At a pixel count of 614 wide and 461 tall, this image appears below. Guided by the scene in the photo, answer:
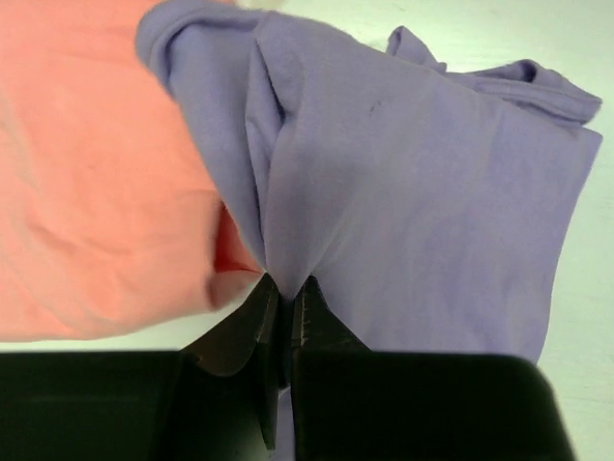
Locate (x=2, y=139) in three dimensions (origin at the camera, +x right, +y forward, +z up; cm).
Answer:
(-20.1, 26.6, 6.0)

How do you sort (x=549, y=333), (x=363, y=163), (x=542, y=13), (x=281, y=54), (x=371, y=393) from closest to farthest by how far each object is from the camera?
(x=371, y=393) < (x=281, y=54) < (x=363, y=163) < (x=542, y=13) < (x=549, y=333)

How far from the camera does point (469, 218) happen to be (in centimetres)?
23.6

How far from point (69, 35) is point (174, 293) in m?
0.18

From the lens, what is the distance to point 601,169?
0.25m

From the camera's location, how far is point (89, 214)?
0.26 metres

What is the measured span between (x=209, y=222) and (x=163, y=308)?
2.31 inches

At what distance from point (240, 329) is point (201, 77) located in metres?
0.10

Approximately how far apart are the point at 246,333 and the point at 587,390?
0.29m

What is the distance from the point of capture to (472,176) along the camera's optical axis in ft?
0.75

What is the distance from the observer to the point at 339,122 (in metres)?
0.16

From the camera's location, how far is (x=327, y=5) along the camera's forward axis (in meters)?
0.26

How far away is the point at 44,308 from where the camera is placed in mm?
262

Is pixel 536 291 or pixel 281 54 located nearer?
pixel 281 54

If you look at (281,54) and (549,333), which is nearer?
(281,54)

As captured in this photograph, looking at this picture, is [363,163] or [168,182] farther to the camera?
[168,182]

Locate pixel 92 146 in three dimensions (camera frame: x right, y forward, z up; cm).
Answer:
(-13.7, 25.9, 5.4)

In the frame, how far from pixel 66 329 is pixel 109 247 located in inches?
2.53

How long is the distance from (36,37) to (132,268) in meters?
0.16

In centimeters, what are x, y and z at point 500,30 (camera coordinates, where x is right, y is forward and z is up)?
(11.8, 24.7, 12.1)

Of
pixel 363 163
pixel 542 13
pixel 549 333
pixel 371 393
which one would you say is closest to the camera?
pixel 371 393

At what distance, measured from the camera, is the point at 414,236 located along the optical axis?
0.728 ft

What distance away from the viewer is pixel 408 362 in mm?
34
